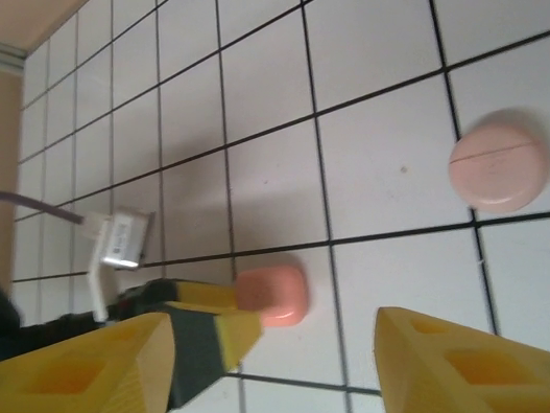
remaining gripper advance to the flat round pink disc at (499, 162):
13.3 cm.
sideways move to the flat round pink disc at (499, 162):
Right: 12.4 cm.
